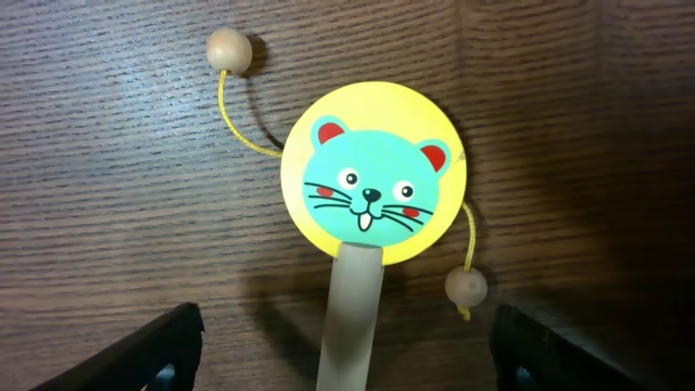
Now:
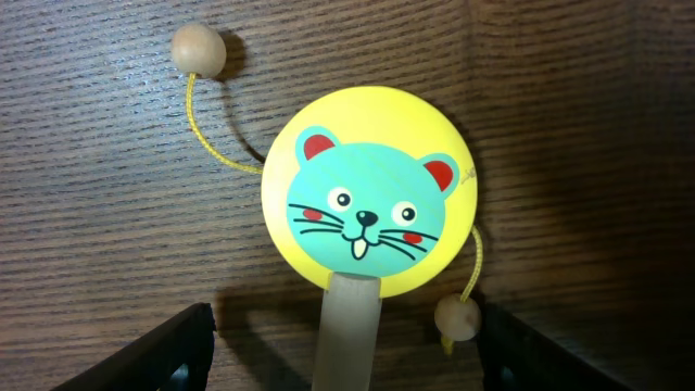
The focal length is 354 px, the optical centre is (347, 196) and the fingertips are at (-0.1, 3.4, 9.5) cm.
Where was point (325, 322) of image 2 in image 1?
[334, 287]
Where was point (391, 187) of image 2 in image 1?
[392, 168]
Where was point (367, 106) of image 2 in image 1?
[372, 99]
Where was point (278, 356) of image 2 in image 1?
[291, 324]
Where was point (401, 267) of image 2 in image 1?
[401, 238]
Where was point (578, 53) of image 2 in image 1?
[553, 55]
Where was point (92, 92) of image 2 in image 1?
[134, 87]
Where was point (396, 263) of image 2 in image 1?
[397, 234]
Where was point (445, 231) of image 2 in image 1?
[439, 206]
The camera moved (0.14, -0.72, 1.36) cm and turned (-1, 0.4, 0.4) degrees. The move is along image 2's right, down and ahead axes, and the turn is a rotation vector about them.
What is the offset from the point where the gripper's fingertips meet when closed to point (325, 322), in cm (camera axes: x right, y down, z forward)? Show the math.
Same point in image 1: (334, 287)
Lens distortion: small
With the camera's turn undone = (334, 287) rotated by (1, -0.4, -0.4) degrees = (332, 281)
Parallax in y = 281 - 322 = -41 px
Pixels from centre = 281 - 196 = 85 px
Depth = (focal length × move down - pixels from centre × move ahead) / parallax = (354 × (-0.72) - 85 × 1.36) / (-41) = (-254.88 - 115.6) / (-41) = -370.48 / (-41) = 9.0 cm
Right of the camera = (x - centre x) × depth / focal length = (325 - 347) × 9.0 / 354 = -0.6 cm
Down from the camera = (y - centre y) × depth / focal length = (322 - 196) × 9.0 / 354 = 3.2 cm
Offset = (right, down, depth) - fingertips = (-0.6, 3.2, 9.0) - (-0.1, 3.4, 9.5) = (-0.5, -0.2, -0.5) cm
Between the fingers? yes
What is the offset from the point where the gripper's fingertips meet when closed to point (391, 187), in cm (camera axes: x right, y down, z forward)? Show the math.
Same point in image 1: (392, 168)
Lens distortion: small
With the camera's turn undone = (392, 168) rotated by (1, -0.4, -0.4) degrees = (389, 161)
Parallax in y = 161 - 187 = -26 px
Pixels from centre = 161 - 196 = -35 px
Depth = (focal length × move down - pixels from centre × move ahead) / parallax = (354 × (-0.72) - (-35) × 1.36) / (-26) = (-254.88 - (-47.6)) / (-26) = -207.28 / (-26) = 8.0 cm
Right of the camera = (x - centre x) × depth / focal length = (391 - 347) × 8.0 / 354 = 1.0 cm
Down from the camera = (y - centre y) × depth / focal length = (187 - 196) × 8.0 / 354 = -0.2 cm
Offset = (right, down, depth) - fingertips = (1.0, -0.2, 8.0) - (-0.1, 3.4, 9.5) = (1.1, -3.6, -1.5) cm
Between the fingers? no
